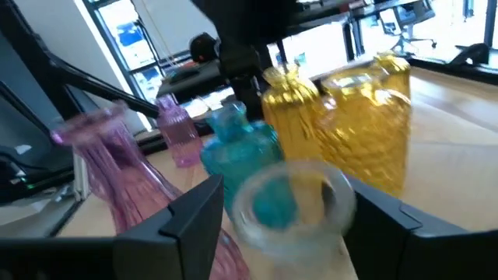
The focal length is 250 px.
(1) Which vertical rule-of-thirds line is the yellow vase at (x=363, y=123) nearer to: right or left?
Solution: Right.
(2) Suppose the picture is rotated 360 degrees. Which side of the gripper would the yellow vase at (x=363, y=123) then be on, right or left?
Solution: Right.
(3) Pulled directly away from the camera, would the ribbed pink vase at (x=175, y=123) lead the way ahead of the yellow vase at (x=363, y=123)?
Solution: Yes.
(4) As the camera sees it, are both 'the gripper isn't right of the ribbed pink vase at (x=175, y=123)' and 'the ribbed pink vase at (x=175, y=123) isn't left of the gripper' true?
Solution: No.
